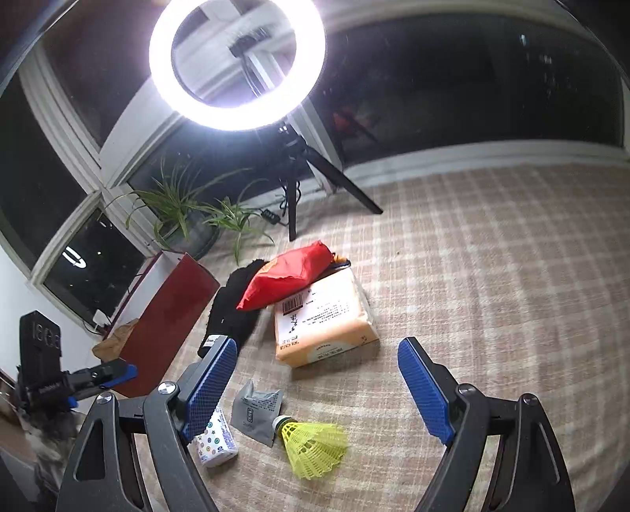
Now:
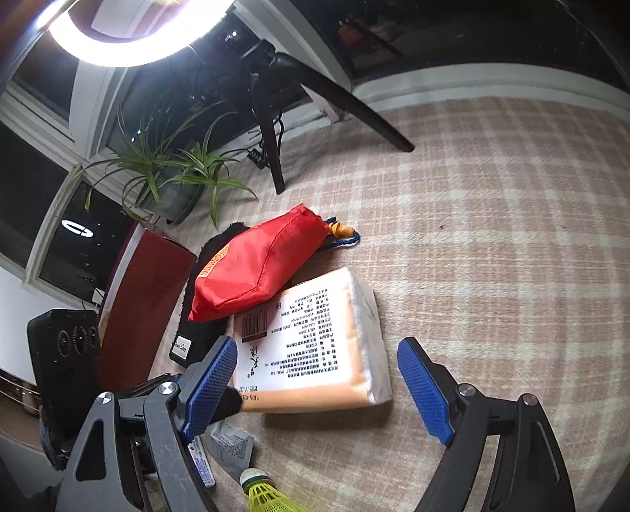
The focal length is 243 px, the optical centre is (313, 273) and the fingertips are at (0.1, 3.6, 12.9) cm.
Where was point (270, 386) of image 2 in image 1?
[307, 333]
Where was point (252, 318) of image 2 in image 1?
[291, 300]
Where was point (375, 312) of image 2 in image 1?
[364, 293]
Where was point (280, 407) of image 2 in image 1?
[313, 345]
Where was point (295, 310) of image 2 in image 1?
[321, 291]
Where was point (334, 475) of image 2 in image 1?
[348, 403]
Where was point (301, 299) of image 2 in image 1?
[324, 285]
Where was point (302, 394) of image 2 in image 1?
[329, 329]
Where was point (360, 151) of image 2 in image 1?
[348, 214]
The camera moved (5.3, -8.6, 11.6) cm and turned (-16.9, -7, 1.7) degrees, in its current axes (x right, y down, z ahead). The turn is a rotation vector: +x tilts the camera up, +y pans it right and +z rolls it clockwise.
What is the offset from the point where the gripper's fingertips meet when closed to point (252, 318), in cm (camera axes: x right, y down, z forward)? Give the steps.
Match in image 1: (291, 300)
Lens distortion: small
With the camera's turn undone = (291, 300) rotated by (16.9, 7, -1.7) degrees = (321, 228)
Parallax in y = 228 - 318 = -90 px
Pixels from centre = 228 - 273 = -45 px
Depth = (focal length · move down - pixels from centre · move ahead) / parallax = (243 · (-8.6) - (-45) · 11.6) / (-90) = (-2089.8 - (-522)) / (-90) = -1567.8 / (-90) = 17.4 cm
Right of the camera ≈ -4.5 cm
Down from the camera ≈ 3.3 cm
From the fingertips = (right, down, depth) - fingertips = (-4.5, 3.3, 17.4) - (0.1, 3.6, 12.9) = (-4.6, -0.3, 4.5) cm
If I closed now, would that point be between the fingertips? no
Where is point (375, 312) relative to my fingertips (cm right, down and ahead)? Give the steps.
Match in image 1: (364, 293)
Lens distortion: small
With the camera's turn undone = (364, 293) rotated by (16.9, 7, -1.7) degrees = (397, 218)
Parallax in y = 218 - 312 = -94 px
Pixels from centre = 218 - 273 = -55 px
Depth = (focal length · move down - pixels from centre · move ahead) / parallax = (243 · (-8.6) - (-55) · 11.6) / (-94) = (-2089.8 - (-638)) / (-94) = -1451.8 / (-94) = 15.4 cm
Right of the camera ≈ 4.1 cm
Down from the camera ≈ 2.6 cm
From the fingertips = (right, down, depth) - fingertips = (4.1, 2.6, 15.4) - (0.1, 3.6, 12.9) = (4.0, -1.0, 2.5) cm
If I closed now, would that point be between the fingertips? no
